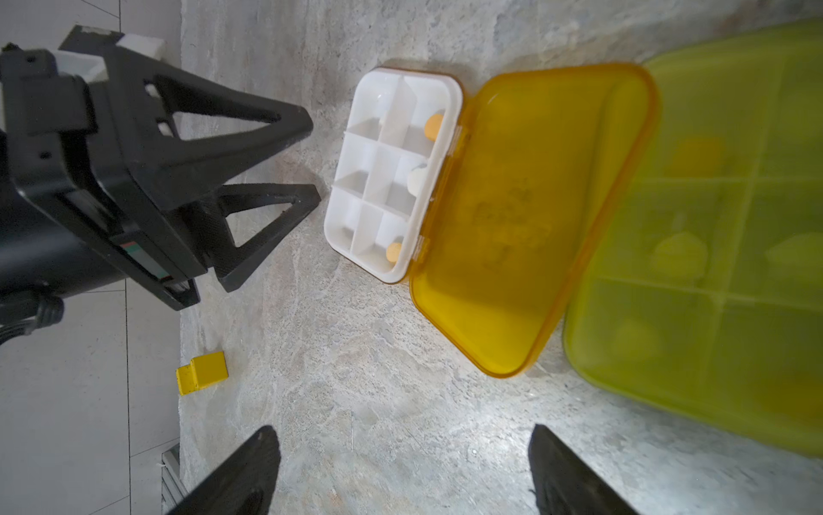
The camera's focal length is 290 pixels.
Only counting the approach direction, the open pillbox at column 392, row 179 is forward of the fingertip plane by 11.3 centimeters.
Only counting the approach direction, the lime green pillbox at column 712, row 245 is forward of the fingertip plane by 1.3 centimeters.
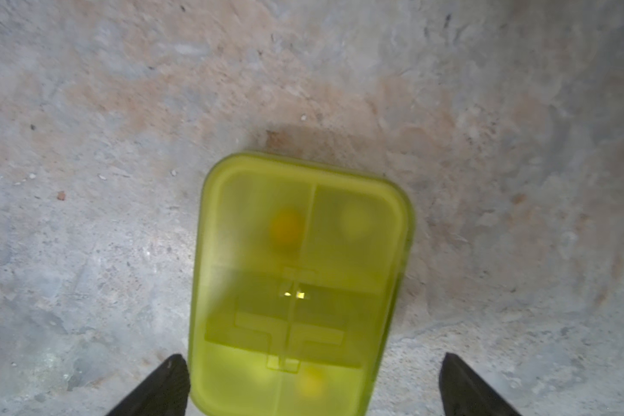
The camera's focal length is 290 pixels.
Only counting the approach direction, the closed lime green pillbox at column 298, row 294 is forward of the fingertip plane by 1.3 centimeters.
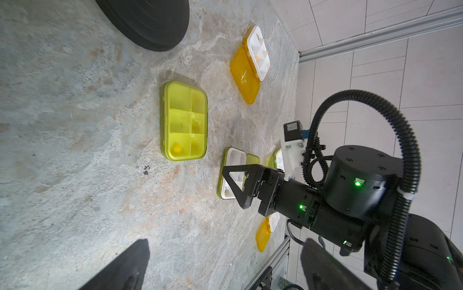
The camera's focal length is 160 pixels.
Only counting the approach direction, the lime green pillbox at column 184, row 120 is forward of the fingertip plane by 14.1 centimeters.
